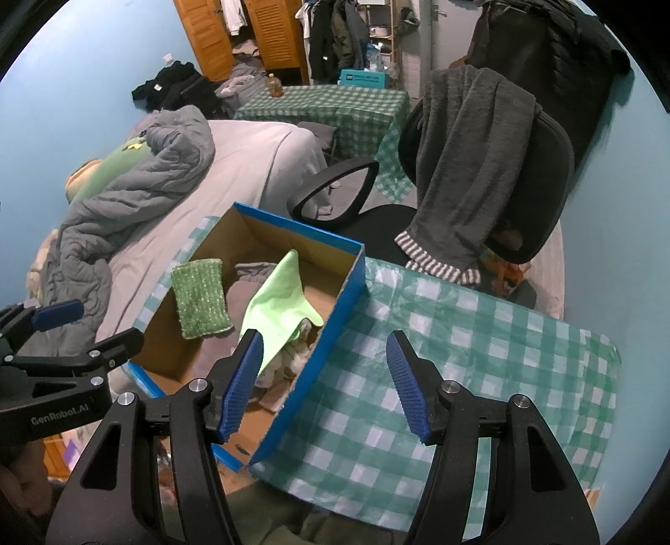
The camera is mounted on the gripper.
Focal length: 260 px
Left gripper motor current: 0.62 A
**The spot at column 461, row 356 is how far from the dark grey fleece garment at column 468, row 159?**
My estimate is 43.2 centimetres.

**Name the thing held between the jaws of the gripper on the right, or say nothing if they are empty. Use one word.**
Nothing

**Give me the direct distance from pixel column 273, row 463 to pixel column 323, row 475.**
About 7.4 centimetres.

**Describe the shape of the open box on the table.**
Rectangular with an open top

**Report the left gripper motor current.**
The left gripper motor current is 0.62 A.

**Tell me the distance between pixel column 348, row 339 and pixel column 238, row 181.**
About 85.1 centimetres, straight-line.

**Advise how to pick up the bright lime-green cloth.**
Pinch a raised fold of the cloth and lift it slowly so it doesn't drag other items along.

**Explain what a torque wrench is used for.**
A torque wrench is used to tighten a bolt or nut to a specific torque.

**Could you figure out which of the dark grey fleece garment at column 468, row 159 and pixel column 348, row 339 is farther away?**
the dark grey fleece garment at column 468, row 159

